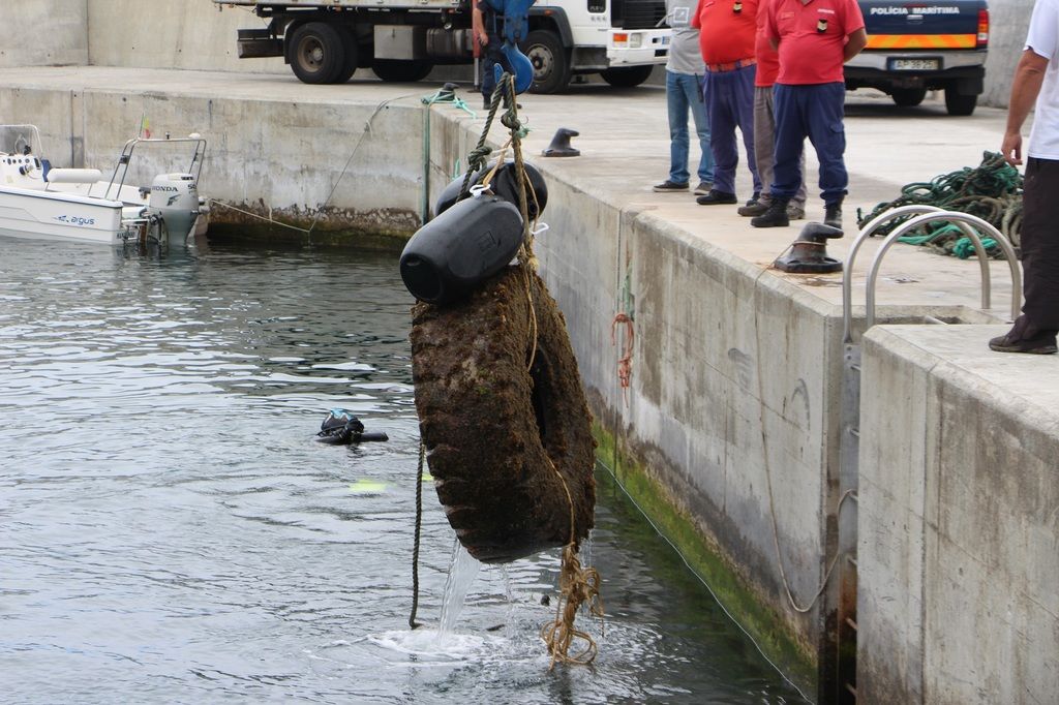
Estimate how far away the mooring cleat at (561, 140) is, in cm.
2281.8
